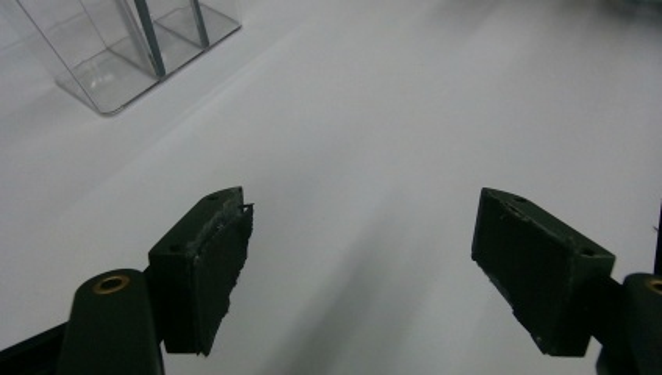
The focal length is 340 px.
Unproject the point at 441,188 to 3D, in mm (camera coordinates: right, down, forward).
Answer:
(66, 0, 203)

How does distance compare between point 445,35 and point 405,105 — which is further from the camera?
point 445,35

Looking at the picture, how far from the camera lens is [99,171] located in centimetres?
19.5

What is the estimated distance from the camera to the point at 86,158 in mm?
198

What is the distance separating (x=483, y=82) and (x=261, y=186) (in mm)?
185

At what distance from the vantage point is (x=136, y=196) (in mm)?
188

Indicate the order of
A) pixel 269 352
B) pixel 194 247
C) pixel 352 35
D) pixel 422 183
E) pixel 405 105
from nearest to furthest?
1. pixel 194 247
2. pixel 269 352
3. pixel 422 183
4. pixel 405 105
5. pixel 352 35

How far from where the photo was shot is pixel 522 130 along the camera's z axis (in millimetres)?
233

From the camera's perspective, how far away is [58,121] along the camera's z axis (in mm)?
211

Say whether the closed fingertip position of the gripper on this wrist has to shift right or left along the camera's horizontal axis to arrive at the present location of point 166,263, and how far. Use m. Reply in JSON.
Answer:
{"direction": "left", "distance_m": 0.042}

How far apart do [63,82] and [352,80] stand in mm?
190

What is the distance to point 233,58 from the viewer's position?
252 mm

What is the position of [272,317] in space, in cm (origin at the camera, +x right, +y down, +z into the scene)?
(-2.8, 6.1, 15.9)

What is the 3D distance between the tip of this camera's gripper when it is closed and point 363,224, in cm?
7.6

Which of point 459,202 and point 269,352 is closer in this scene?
point 269,352

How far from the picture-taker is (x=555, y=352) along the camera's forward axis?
2.85 inches

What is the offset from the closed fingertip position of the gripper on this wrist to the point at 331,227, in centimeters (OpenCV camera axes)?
(-0.9, 1.4, 7.2)

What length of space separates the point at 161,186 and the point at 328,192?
9.5 centimetres

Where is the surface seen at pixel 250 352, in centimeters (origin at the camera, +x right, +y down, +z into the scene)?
(-3.6, 7.3, 15.1)

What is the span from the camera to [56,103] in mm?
218

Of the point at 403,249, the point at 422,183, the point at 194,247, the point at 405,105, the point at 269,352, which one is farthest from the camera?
the point at 405,105

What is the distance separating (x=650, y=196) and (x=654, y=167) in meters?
0.027

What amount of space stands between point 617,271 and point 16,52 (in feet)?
1.337

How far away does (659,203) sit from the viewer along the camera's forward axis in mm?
207

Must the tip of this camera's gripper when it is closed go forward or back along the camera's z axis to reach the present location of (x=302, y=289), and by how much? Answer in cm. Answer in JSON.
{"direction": "forward", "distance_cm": 5.3}

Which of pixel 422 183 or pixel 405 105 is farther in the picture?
pixel 405 105

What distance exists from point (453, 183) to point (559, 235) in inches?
5.38
